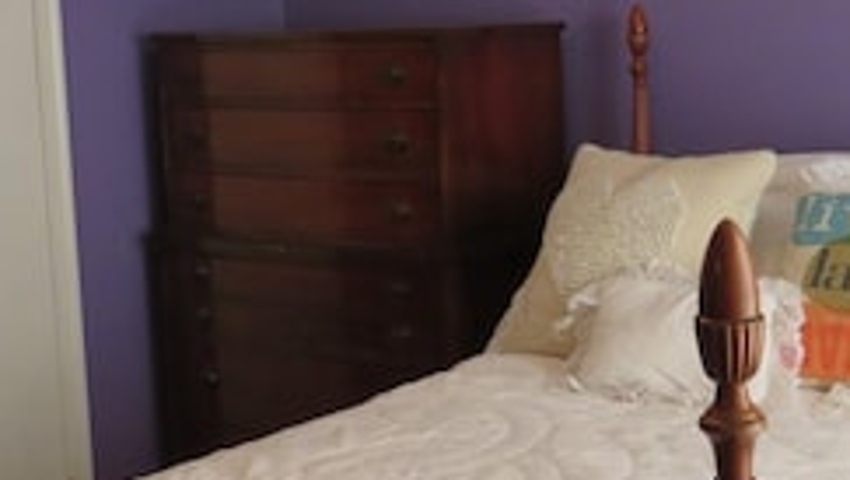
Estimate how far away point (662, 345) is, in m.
2.627
